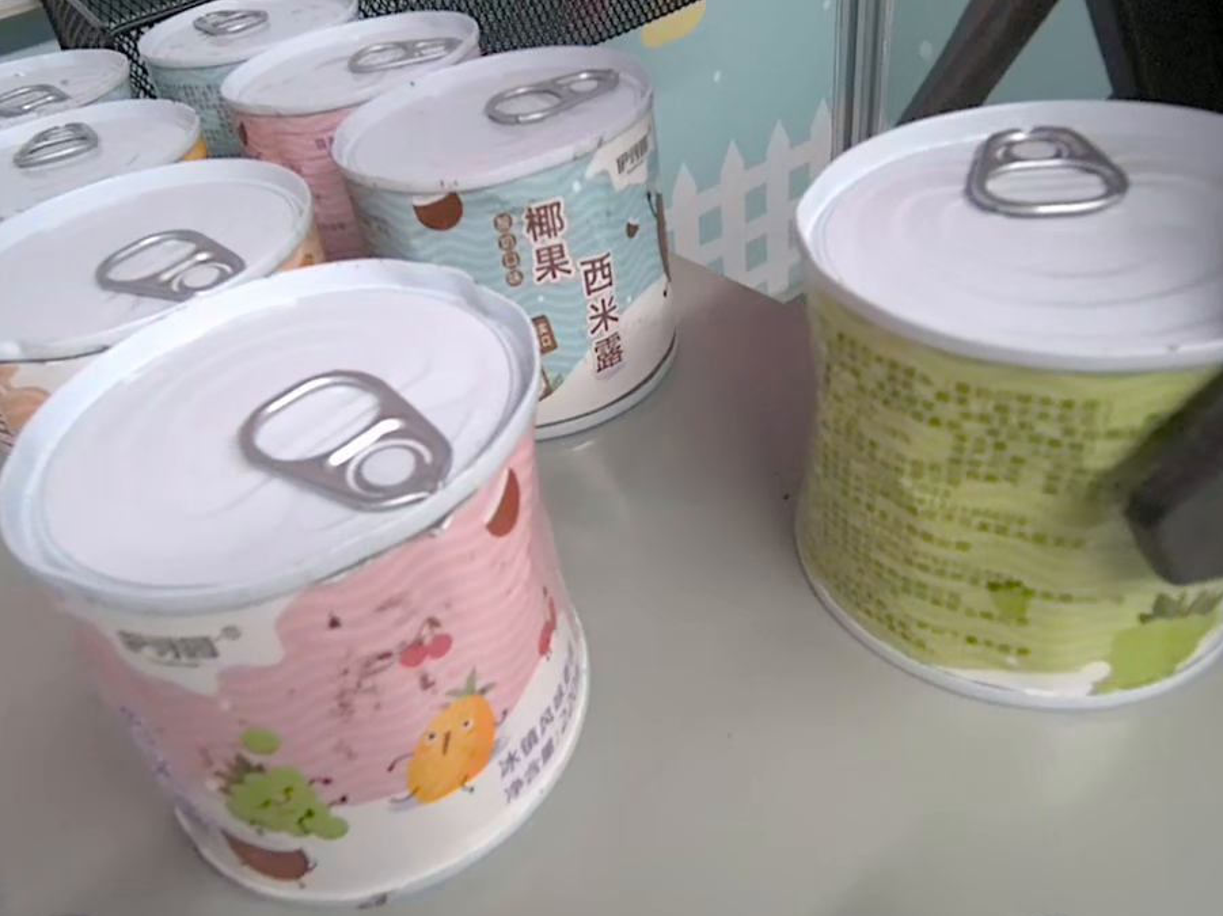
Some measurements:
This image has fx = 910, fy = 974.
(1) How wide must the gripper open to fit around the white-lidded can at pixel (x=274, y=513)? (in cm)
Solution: 6
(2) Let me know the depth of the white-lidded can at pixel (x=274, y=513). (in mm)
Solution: 113
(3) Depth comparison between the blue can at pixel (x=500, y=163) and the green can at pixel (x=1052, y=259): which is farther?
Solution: blue can
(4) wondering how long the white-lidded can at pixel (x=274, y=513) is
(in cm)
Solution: 10
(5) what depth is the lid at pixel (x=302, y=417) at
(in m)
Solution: 0.13
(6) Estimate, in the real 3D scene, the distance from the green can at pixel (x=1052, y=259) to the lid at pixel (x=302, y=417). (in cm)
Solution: 11
